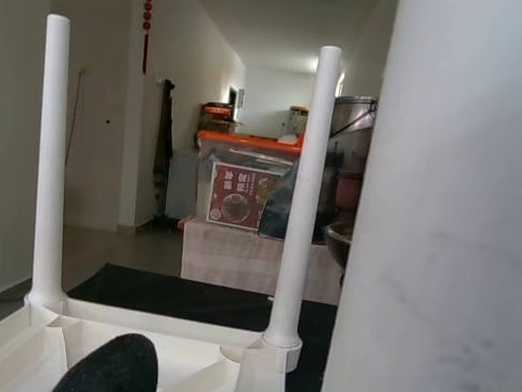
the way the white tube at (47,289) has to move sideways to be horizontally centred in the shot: right.
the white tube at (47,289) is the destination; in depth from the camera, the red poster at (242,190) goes closer
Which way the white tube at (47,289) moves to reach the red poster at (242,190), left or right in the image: right.
